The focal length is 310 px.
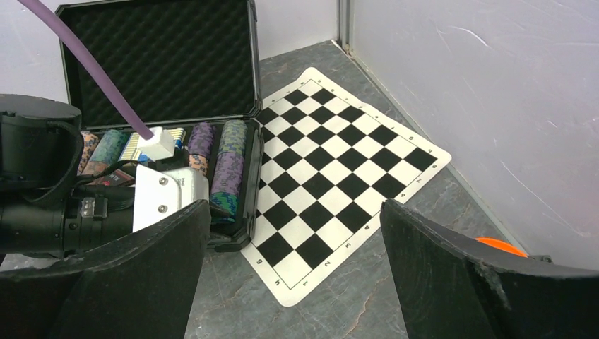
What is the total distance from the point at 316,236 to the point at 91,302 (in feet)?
1.19

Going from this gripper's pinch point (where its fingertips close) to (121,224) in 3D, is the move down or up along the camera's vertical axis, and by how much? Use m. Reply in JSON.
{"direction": "down", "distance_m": 0.029}

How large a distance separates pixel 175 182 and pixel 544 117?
14.94 inches

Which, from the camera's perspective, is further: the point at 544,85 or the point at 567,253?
the point at 567,253

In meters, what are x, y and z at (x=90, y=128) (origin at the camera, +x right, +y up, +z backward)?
(-0.360, 0.073, -0.524)

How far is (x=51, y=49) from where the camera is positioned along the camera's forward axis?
561 mm

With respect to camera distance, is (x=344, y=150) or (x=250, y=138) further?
(x=344, y=150)

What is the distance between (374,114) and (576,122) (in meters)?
0.29

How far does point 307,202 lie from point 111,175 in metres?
0.29

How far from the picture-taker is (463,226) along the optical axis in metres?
0.40

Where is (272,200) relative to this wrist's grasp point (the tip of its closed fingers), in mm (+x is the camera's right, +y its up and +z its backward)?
(-37, -29, -307)

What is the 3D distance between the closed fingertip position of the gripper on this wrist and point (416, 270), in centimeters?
6.4

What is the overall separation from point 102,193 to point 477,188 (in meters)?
0.48

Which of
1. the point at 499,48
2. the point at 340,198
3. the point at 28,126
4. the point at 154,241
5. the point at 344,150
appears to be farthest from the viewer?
the point at 344,150

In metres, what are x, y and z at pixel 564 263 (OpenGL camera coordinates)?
(0.320, -0.112, -0.365)

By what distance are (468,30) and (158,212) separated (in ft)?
1.36

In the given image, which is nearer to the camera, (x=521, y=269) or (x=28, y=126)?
(x=521, y=269)

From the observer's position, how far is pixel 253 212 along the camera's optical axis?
1.377ft

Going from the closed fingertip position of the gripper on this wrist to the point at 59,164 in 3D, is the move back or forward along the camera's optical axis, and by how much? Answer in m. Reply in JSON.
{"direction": "forward", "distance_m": 0.079}

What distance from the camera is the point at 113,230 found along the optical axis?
25.4cm

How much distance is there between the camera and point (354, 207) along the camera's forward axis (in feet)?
1.43

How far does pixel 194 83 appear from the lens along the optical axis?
0.51 m

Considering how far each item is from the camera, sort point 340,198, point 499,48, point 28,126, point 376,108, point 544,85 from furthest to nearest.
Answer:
point 376,108 > point 340,198 > point 499,48 > point 544,85 > point 28,126

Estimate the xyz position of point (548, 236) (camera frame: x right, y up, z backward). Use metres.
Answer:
(0.309, -0.082, -0.374)

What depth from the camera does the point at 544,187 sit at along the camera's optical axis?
356mm

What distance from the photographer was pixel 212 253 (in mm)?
418

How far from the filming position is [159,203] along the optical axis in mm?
225
